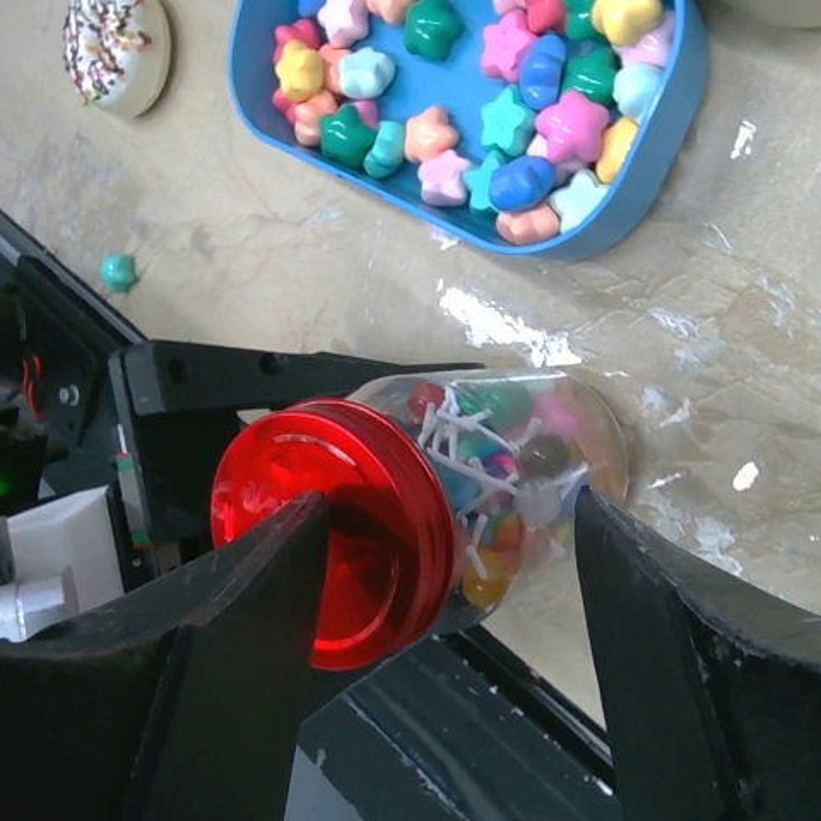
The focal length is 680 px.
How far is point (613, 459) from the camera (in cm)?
23.1
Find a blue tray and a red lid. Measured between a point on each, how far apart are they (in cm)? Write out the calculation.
Blue tray: at (452, 84), depth: about 26.5 cm
Red lid: at (337, 448), depth: about 14.7 cm
Difference in the image plane: about 14.1 cm
Depth difference = 26.5 - 14.7 = 11.8 cm
Straight-line distance = sqrt(difference in the image plane^2 + depth difference^2) = sqrt(14.1^2 + 11.8^2) = 18.4 cm
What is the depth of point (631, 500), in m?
0.249
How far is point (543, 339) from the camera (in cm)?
26.2
